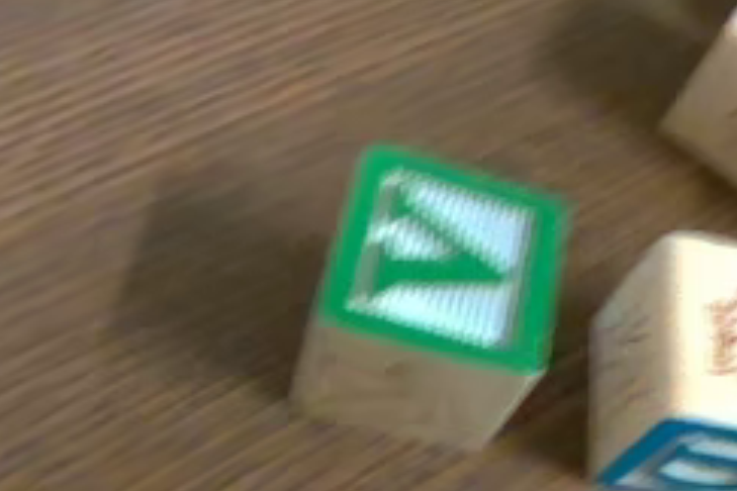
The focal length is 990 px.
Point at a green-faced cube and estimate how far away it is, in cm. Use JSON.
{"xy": [426, 356], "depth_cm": 13.1}
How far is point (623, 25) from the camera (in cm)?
20.6
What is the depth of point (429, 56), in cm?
19.0
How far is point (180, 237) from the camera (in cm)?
16.0
